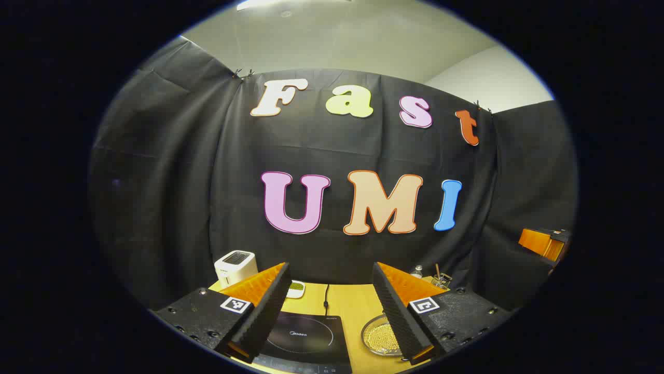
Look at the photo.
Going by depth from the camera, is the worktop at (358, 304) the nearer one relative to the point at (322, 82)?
Yes.
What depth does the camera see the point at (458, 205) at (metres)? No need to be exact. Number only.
0.81
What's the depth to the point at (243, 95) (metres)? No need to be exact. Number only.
0.83
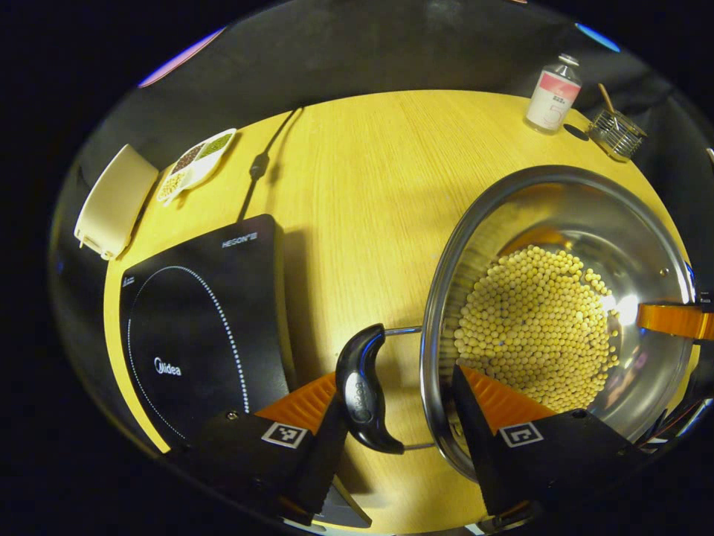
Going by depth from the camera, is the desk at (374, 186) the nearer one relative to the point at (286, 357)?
No.
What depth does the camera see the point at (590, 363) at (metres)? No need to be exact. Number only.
0.12
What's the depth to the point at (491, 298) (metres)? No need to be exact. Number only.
0.16
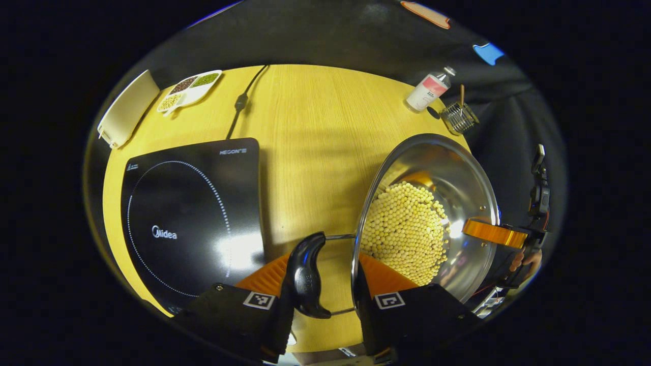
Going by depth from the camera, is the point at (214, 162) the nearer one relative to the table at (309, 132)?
Yes.
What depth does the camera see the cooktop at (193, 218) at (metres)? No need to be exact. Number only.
0.13
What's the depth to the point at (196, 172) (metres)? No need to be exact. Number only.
0.15
